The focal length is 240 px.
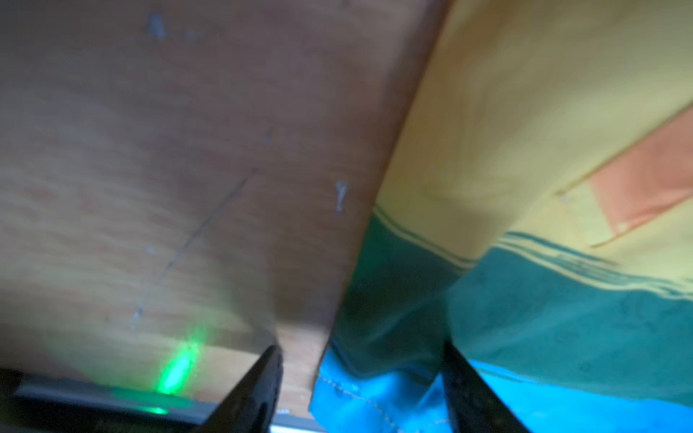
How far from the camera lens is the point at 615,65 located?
0.155ft

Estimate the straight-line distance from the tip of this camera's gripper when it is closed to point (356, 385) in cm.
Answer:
2.5

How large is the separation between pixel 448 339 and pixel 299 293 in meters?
0.058

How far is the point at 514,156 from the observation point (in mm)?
54

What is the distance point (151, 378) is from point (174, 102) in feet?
0.435

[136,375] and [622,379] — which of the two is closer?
[622,379]

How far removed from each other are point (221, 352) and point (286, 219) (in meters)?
0.076

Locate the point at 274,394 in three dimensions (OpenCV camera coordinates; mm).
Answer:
(-29, 65, 94)

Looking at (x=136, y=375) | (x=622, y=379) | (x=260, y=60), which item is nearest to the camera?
(x=260, y=60)

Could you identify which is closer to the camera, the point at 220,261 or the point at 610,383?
the point at 220,261

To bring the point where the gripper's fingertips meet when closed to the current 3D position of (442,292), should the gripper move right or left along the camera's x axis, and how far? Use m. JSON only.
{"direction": "right", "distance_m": 0.030}

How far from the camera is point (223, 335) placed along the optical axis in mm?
100

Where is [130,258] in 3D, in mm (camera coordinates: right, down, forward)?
(-71, 13, 78)

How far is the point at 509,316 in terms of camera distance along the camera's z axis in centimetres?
8.3

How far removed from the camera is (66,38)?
1.94 inches

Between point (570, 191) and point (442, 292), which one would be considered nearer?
point (570, 191)

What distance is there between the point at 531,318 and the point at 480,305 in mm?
18

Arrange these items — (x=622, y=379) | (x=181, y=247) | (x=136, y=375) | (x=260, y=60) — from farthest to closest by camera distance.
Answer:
(x=136, y=375)
(x=622, y=379)
(x=181, y=247)
(x=260, y=60)

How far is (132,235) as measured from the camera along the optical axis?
73 mm

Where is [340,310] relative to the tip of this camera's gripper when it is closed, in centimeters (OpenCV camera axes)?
(-0.3, -1.9, -0.8)

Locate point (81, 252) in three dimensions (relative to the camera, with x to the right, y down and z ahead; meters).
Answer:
(-0.086, 0.011, 0.077)

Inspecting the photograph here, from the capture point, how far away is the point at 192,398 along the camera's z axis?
12.9 centimetres

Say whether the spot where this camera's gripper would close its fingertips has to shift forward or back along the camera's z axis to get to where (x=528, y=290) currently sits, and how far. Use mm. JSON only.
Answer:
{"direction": "back", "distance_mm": 20}

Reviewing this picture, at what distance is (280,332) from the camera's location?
0.097m

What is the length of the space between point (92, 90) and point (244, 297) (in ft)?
0.218

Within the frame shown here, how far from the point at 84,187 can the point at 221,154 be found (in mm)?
41

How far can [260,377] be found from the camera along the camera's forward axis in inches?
2.93
